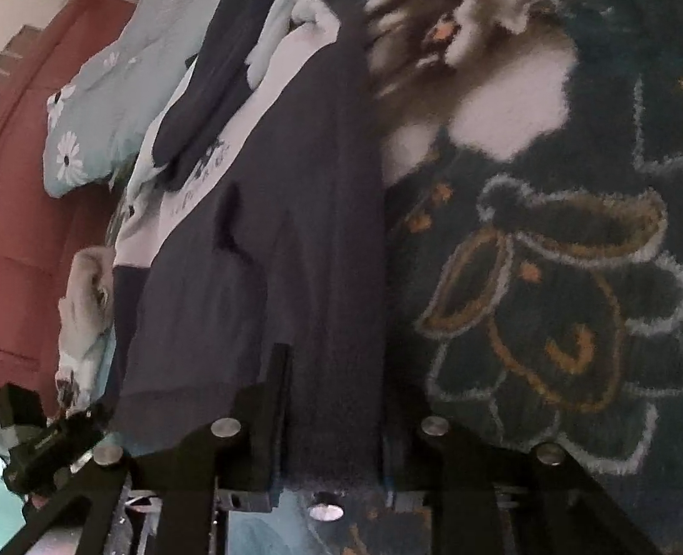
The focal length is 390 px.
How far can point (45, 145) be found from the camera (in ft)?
2.990

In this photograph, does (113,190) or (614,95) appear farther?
(113,190)

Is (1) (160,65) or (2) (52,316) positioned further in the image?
(2) (52,316)

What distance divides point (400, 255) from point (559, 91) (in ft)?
0.241

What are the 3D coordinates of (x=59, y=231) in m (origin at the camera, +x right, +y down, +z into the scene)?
(-0.838, -0.126, 0.918)

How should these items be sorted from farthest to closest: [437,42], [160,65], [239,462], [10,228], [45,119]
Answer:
[45,119] → [10,228] → [160,65] → [437,42] → [239,462]

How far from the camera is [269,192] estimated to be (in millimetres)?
181

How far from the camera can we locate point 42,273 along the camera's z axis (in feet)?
2.826

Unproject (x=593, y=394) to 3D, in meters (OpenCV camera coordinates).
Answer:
(0.056, 0.027, 0.069)

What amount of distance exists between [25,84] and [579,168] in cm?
158.7

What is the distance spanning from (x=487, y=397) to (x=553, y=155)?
0.066 m

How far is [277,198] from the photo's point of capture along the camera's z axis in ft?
0.566

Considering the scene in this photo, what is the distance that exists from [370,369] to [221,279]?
110 mm

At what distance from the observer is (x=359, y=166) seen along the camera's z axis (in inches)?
5.43

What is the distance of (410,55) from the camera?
0.481 feet

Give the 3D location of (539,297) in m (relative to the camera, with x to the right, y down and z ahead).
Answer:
(0.049, 0.005, 0.086)

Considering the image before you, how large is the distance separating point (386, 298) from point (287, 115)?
4.46 inches

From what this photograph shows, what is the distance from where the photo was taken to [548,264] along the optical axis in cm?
8.6

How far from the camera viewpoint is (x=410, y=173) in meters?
0.130

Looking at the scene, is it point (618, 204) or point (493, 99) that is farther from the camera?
point (493, 99)

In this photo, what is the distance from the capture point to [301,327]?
130 mm

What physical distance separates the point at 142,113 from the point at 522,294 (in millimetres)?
839

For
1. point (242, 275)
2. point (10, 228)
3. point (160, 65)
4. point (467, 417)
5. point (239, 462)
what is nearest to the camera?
point (239, 462)
